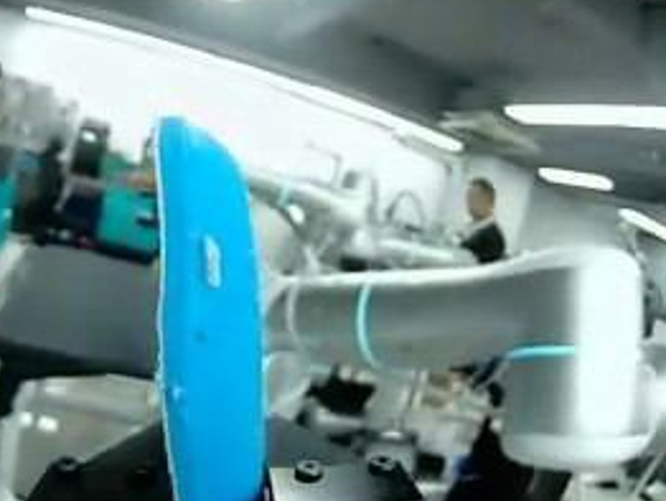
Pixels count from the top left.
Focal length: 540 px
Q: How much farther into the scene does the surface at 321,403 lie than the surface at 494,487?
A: 52 cm
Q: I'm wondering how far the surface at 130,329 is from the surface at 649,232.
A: 638 cm
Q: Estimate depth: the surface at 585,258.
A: 40 cm
